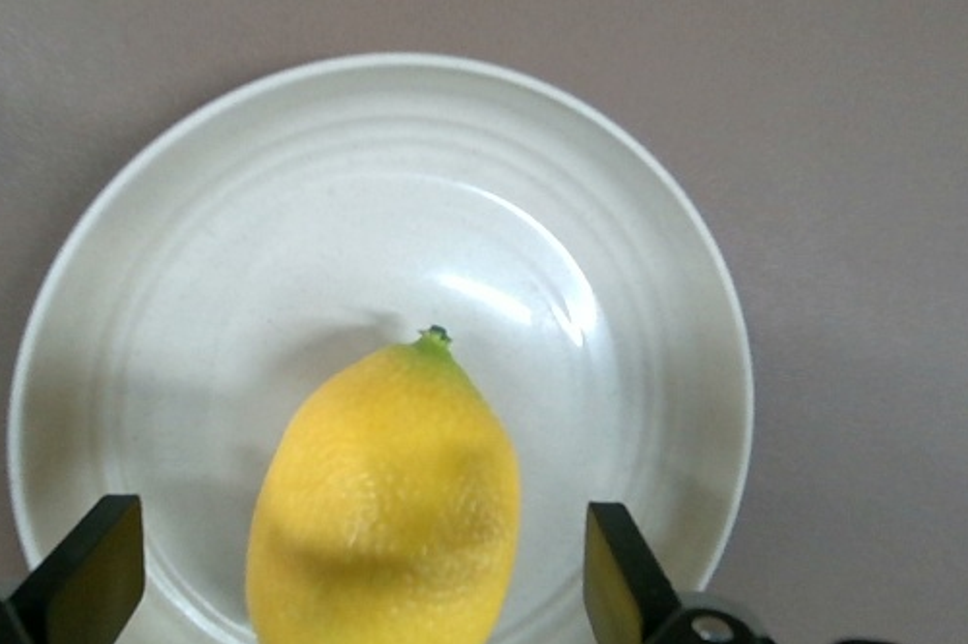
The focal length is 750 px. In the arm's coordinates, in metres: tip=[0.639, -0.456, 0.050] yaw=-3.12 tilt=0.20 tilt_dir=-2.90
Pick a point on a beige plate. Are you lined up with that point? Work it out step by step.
Beige plate: pixel (155, 227)
Going straight down, the gripper lands at: (365, 537)
Offset right in the image ≈ -0.047 m
Offset up in the image ≈ 0.068 m
Image right, in the arm's axes = (cos(yaw), sin(yaw)) = (cos(-3.12), sin(-3.12)) = (-1.000, -0.022)
Image up, in the arm's axes = (-sin(yaw), cos(yaw)) = (0.022, -1.000)
Move = offset right * image right + offset up * image up = -0.047 * (-1.000, -0.022) + 0.068 * (0.022, -1.000) = (0.048, -0.067) m
Goal = tip + move = (0.639, -0.456) + (0.048, -0.067) = (0.687, -0.523) m
Length of the move = sqrt(0.048^2 + (-0.067)^2) = 0.082 m
Lined up (within 0.02 m)? 0.082 >= 0.02, so no
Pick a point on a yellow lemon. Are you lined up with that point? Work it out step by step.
Yellow lemon: pixel (386, 526)
Going straight down, the gripper lands at: (365, 537)
Offset right in the image ≈ 0.004 m
Offset up in the image ≈ 0.004 m
Image right, in the arm's axes = (cos(yaw), sin(yaw)) = (cos(-3.12), sin(-3.12)) = (-1.000, -0.022)
Image up, in the arm's axes = (-sin(yaw), cos(yaw)) = (0.022, -1.000)
Move = offset right * image right + offset up * image up = 0.004 * (-1.000, -0.022) + 0.004 * (0.022, -1.000) = (-0.004, -0.004) m
Goal = tip + move = (0.639, -0.456) + (-0.004, -0.004) = (0.635, -0.460) m
Length of the move = sqrt((-0.004)^2 + (-0.004)^2) = 0.006 m
Lined up (within 0.02 m)? 0.006 < 0.02, so yes
